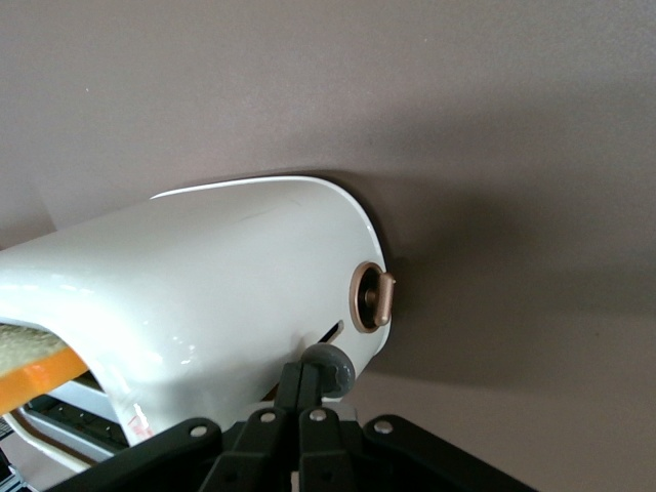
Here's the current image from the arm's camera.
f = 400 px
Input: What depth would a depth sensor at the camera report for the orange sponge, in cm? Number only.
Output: 16.1
